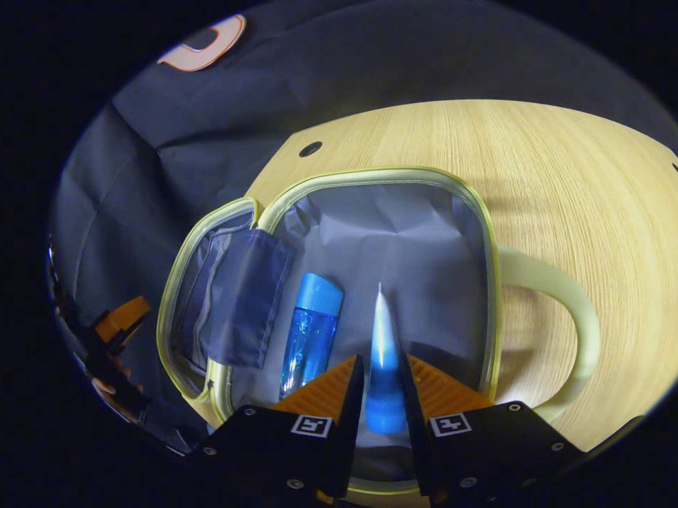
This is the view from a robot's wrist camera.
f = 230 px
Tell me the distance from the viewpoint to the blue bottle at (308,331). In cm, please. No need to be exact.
About 18 centimetres.

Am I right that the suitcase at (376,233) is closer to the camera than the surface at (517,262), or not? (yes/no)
No.

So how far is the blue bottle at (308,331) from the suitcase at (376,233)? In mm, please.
About 129 millimetres.

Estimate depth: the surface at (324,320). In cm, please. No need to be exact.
About 19 centimetres.

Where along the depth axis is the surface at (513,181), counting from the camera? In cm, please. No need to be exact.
About 19 centimetres.

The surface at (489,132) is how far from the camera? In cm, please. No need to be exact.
About 24 centimetres.

